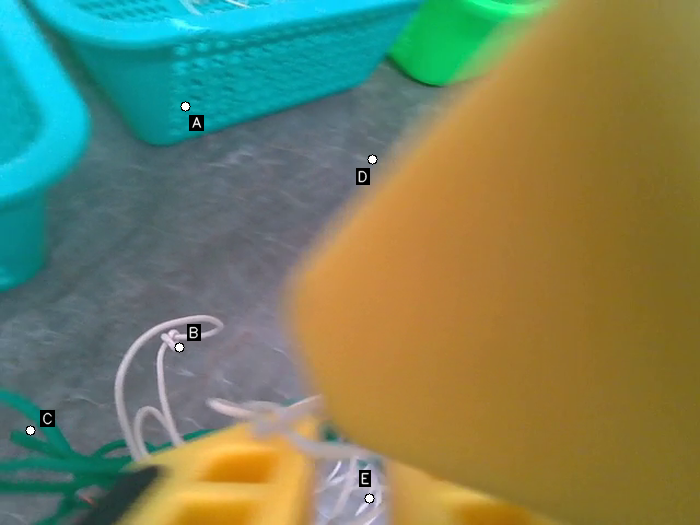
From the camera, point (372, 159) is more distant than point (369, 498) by 0.12 m.
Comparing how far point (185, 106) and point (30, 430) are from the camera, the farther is point (185, 106).
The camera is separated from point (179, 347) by 0.22 m.
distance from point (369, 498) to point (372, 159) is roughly 0.23 m
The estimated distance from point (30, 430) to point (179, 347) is 0.07 m.
